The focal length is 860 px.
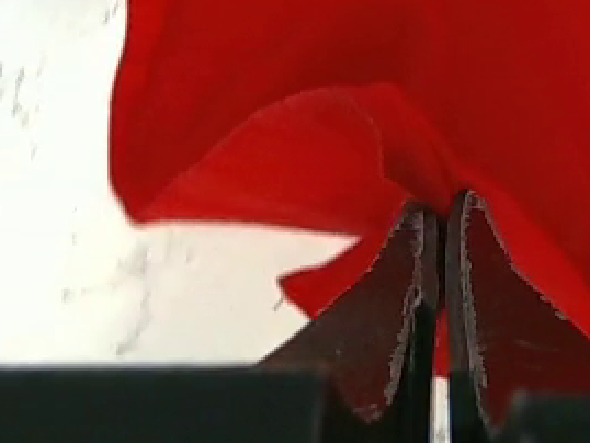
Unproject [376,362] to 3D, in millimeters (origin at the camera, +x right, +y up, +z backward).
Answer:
(8, -13, -81)

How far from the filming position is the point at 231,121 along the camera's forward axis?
344mm

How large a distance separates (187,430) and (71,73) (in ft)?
1.079

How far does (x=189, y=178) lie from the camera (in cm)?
34.2

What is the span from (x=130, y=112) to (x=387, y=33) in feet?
0.343

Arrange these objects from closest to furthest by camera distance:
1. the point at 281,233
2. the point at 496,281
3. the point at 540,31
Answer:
the point at 496,281 < the point at 540,31 < the point at 281,233

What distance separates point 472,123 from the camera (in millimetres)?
347

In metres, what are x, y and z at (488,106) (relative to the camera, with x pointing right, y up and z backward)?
(0.079, 0.047, -0.345)

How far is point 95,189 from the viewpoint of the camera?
0.359 metres

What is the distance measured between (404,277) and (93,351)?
0.955 feet

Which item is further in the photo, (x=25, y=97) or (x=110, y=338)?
(x=110, y=338)

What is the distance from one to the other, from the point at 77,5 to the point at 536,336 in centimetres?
29.2

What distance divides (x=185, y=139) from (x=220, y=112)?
1.7 cm

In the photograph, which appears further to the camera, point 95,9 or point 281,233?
point 281,233

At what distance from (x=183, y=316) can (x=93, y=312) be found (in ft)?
0.116

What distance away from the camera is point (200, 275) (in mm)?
369

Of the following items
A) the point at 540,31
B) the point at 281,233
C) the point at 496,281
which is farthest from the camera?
the point at 281,233

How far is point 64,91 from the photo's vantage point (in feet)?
1.144

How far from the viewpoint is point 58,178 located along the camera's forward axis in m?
0.358

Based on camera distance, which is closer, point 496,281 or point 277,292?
point 496,281

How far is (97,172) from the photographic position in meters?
0.357

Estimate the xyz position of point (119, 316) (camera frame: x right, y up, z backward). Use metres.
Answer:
(-0.069, -0.037, -0.373)

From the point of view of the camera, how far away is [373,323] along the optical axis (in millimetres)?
92
